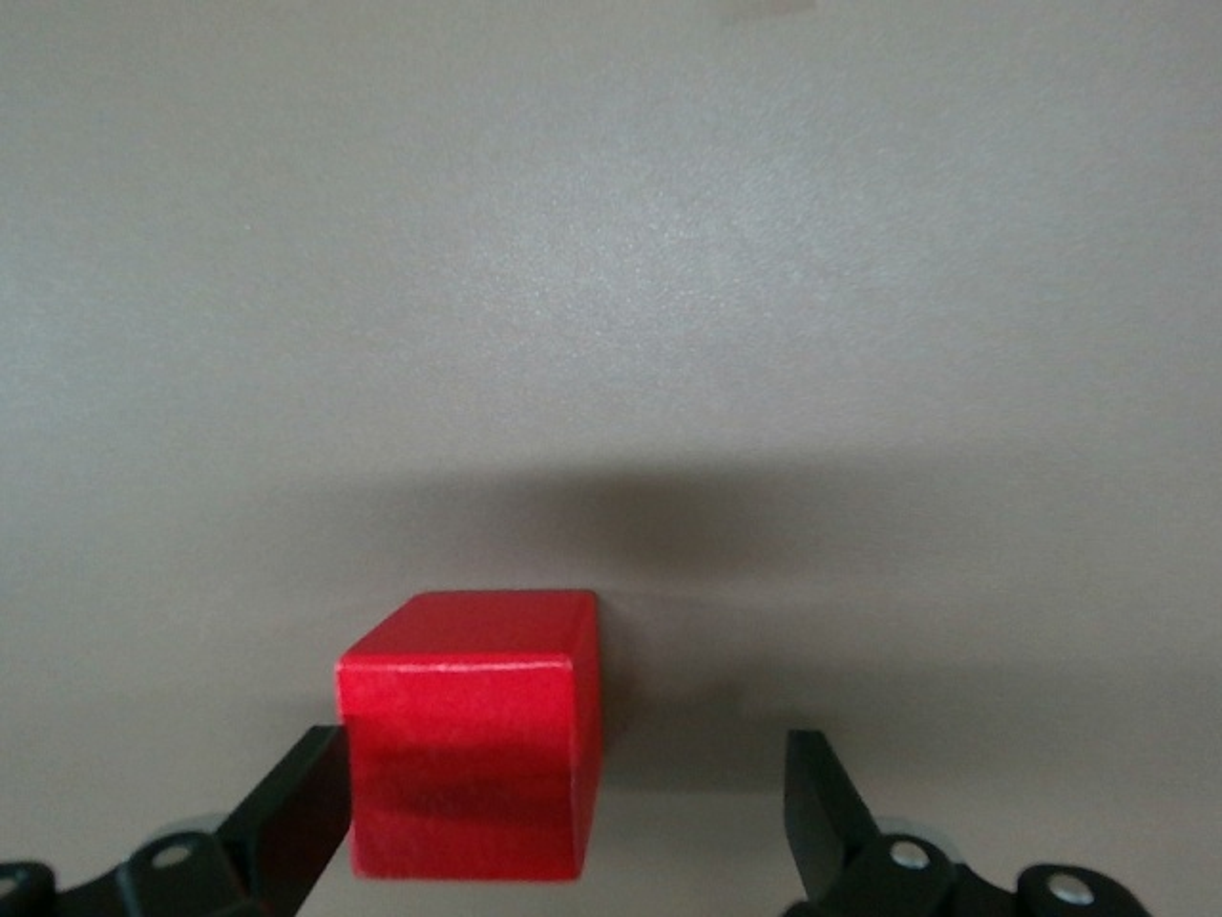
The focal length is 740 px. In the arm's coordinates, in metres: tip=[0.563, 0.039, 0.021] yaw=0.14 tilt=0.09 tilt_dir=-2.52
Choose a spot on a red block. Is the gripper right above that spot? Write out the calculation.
Red block: at (476, 738)
Spot straight below the gripper: (570, 746)
Offset right in the picture ≈ -0.014 m
Offset up in the picture ≈ 0.012 m
Picture right, in the arm's axes = (cos(yaw), sin(yaw)) = (cos(0.14), sin(0.14)) = (0.990, 0.140)
Picture up, in the arm's axes = (-sin(yaw), cos(yaw)) = (-0.140, 0.990)
Move = offset right * picture right + offset up * picture up = -0.014 * (0.990, 0.140) + 0.012 * (-0.140, 0.990) = (-0.016, 0.010) m
New position = tip + move = (0.563, 0.039) + (-0.016, 0.010) = (0.547, 0.049) m
Length of the move = sqrt((-0.016)^2 + 0.010^2) = 0.019 m
Lined up (within 0.02 m)? 0.019 < 0.02, so yes
